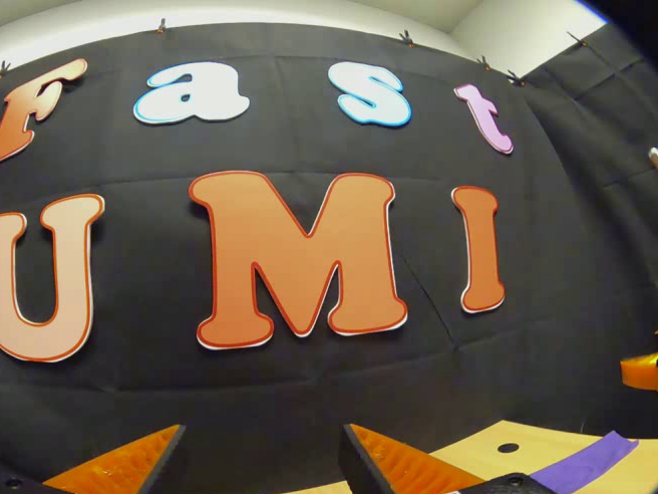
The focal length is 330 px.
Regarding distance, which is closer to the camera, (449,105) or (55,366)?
(55,366)

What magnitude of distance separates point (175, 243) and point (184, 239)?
0.02 meters

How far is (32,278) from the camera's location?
39.9 centimetres

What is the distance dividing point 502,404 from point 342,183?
2.397 feet

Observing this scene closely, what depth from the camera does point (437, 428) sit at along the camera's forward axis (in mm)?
581

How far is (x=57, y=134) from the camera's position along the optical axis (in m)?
0.49

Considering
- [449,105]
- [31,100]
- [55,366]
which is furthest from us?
[449,105]

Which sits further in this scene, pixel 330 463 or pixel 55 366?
pixel 330 463

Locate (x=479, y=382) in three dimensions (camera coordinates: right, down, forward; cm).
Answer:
(37.6, 33.6, 64.0)

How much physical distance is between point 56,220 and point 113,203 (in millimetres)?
125

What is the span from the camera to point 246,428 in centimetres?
46.1

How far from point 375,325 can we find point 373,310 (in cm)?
3.1

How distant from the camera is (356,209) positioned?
0.62 meters

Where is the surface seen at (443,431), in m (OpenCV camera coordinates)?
(0.289, 0.450, 0.587)

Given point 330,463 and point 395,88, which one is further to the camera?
point 395,88

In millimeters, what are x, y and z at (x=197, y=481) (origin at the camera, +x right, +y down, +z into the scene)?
(-224, 500, 412)

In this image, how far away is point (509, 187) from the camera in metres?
0.82

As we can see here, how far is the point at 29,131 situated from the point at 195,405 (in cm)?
81.4

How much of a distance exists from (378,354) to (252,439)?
0.29m

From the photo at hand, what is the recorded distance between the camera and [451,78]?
36.11 inches

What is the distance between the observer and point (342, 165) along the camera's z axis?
64.7 centimetres

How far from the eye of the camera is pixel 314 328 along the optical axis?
535 mm

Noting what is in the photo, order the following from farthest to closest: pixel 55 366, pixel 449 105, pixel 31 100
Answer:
pixel 449 105, pixel 31 100, pixel 55 366
